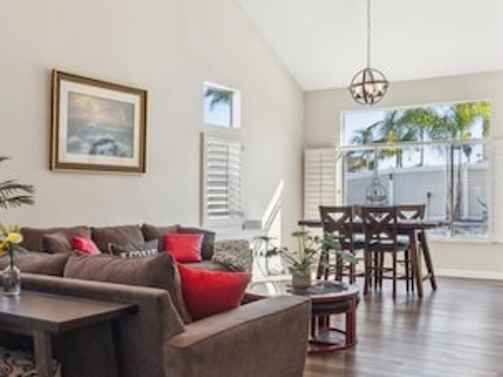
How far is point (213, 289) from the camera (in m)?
2.732
